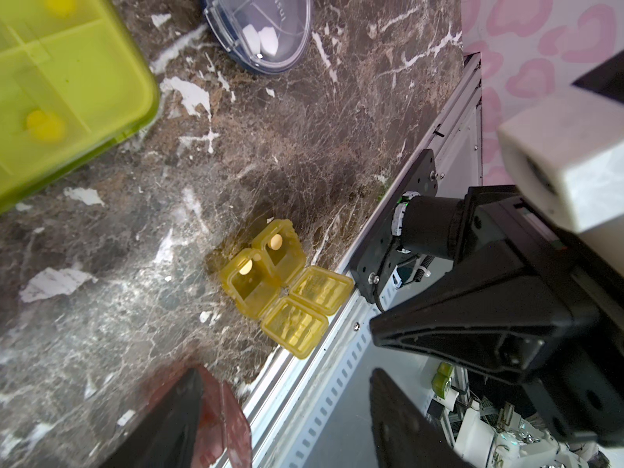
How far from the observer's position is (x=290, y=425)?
25.0 cm

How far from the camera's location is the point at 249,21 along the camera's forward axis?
0.441 ft

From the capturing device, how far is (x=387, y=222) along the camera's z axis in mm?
306

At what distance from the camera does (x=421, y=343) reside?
0.157 meters

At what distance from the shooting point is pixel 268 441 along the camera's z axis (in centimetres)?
23.2

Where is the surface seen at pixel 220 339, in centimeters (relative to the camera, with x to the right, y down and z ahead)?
(-6.4, 6.8, 17.6)

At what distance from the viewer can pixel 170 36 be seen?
123mm

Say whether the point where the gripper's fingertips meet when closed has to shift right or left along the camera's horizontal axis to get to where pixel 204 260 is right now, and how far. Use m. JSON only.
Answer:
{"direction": "left", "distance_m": 0.057}

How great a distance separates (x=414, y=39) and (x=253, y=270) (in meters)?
0.299

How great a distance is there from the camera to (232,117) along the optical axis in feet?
0.510

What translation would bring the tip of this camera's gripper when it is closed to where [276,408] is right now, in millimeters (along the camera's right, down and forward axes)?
(-23, 97, 139)

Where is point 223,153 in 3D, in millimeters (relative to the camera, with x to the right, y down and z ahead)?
(-55, -46, 155)

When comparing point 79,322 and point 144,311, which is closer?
point 79,322

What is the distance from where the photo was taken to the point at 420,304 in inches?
5.81

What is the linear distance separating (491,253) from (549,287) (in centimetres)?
2.6

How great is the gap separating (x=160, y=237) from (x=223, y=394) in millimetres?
95

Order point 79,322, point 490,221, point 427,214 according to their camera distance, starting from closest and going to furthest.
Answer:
point 79,322
point 490,221
point 427,214

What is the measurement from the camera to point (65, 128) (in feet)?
0.278

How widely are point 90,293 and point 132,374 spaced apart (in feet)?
0.167

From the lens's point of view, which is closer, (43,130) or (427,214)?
(43,130)

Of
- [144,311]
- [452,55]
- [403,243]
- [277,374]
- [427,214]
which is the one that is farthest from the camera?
[452,55]

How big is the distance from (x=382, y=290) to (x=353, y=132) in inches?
7.32

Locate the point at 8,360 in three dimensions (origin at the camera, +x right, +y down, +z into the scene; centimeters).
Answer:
(-12.9, 5.1, 9.7)

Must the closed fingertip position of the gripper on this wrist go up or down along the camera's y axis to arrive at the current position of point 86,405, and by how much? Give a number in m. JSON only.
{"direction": "down", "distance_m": 0.032}

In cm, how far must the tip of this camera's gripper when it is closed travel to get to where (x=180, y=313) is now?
9.0

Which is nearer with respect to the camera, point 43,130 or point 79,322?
point 43,130

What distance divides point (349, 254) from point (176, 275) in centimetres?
17.7
